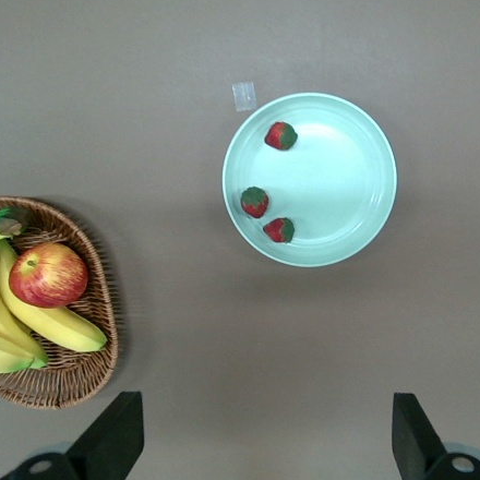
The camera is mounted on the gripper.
(1) how far is the brown wicker basket at pixel [72, 378] from the pale mint plate at pixel [332, 182] in real life
Solution: Approximately 42.5 centimeters.
(2) Would you mind estimating how wide the pale mint plate is?
Solution: 19.9 centimeters
(3) For this image, determine the depth of the pale mint plate.
Solution: 50.0 centimeters, roughly.
(4) For this image, determine the depth of the small red strawberry at pixel [282, 135].
Solution: About 45.9 centimeters from the camera.
